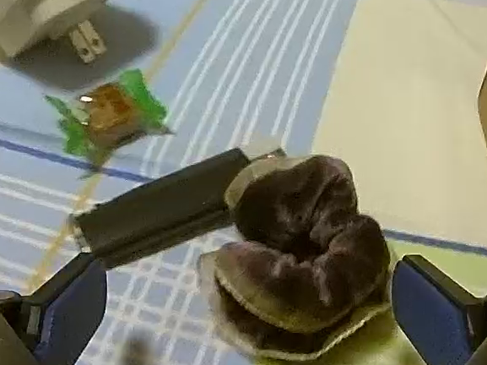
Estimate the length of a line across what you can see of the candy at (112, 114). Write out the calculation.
Actual size ≈ 3.9 cm
Endpoints: (63, 134), (156, 98)
Apparent size = √((156 - 63)² + (134 - 98)²) = 100 px
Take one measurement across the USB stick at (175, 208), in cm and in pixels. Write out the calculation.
Actual size ≈ 2.4 cm
Endpoints: (163, 176), (188, 240)
Apparent size = √((188 - 163)² + (240 - 176)²) = 69 px
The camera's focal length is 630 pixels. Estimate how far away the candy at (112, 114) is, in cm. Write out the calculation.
Distance = focal length × actual size / apparent size = 630 × 3.9 / 100 = 24.6 cm
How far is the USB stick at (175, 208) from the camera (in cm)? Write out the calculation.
Distance = focal length × actual size / apparent size = 630 × 2.4 / 69 = 21.9 cm
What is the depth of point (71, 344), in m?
0.11
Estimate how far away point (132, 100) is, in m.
0.24
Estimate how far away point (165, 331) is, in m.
0.19
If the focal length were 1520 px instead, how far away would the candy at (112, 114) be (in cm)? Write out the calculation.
Distance = focal length × actual size / apparent size = 1520 × 3.9 / 100 = 59.3 cm
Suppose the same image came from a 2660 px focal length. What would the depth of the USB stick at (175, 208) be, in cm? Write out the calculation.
Distance = focal length × actual size / apparent size = 2660 × 2.4 / 69 = 92.5 cm
